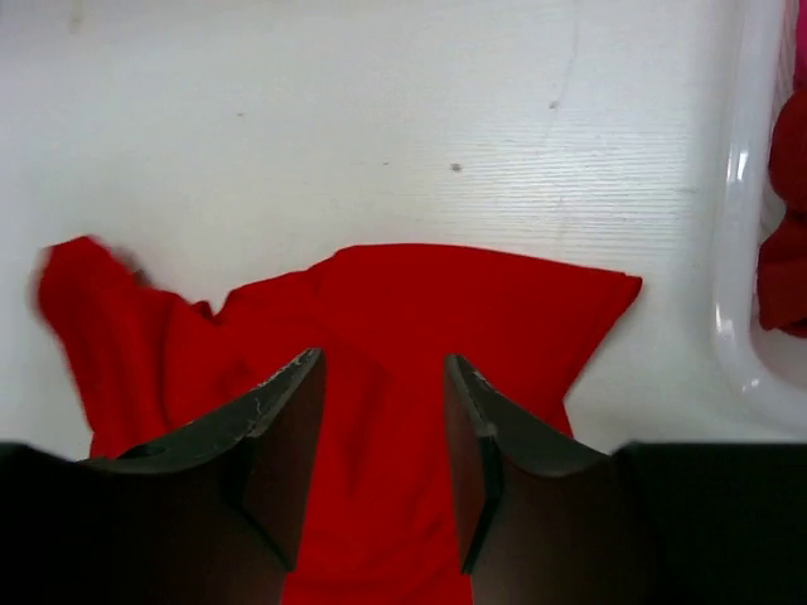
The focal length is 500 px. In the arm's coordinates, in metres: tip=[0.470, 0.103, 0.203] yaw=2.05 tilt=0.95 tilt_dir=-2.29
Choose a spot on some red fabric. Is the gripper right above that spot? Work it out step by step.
Red fabric: at (783, 252)
Spot straight below the gripper: (526, 328)
Offset right in the picture ≈ 0.120 m
Offset up in the picture ≈ 0.039 m
Picture right, in the arm's axes = (cos(yaw), sin(yaw)) = (cos(2.05), sin(2.05)) = (-0.461, 0.887)
Picture up, in the arm's axes = (-sin(yaw), cos(yaw)) = (-0.887, -0.461)
Move = offset right * picture right + offset up * picture up = 0.120 * (-0.461, 0.887) + 0.039 * (-0.887, -0.461) = (-0.090, 0.088) m
Target = tip + move = (0.470, 0.103) + (-0.090, 0.088) = (0.380, 0.191) m
Length of the move = sqrt((-0.090)^2 + 0.088^2) = 0.126 m
Lined up (within 0.02 m)? 0.126 >= 0.02, so no
